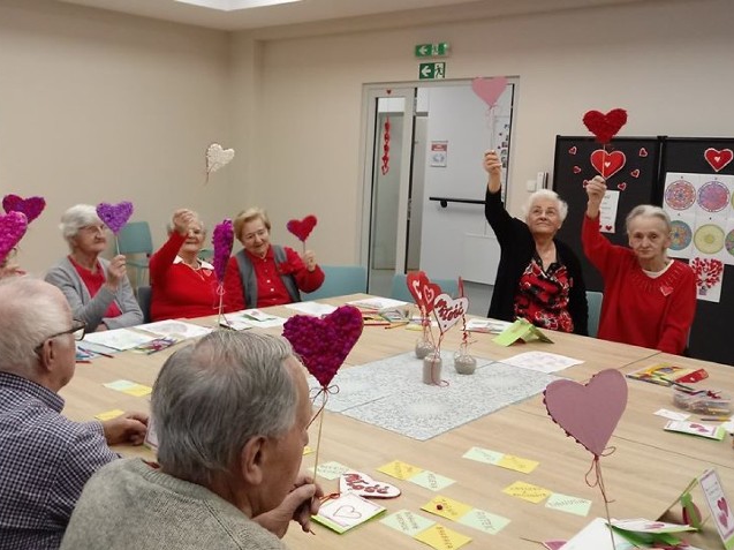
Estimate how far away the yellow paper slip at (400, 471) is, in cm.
198.6
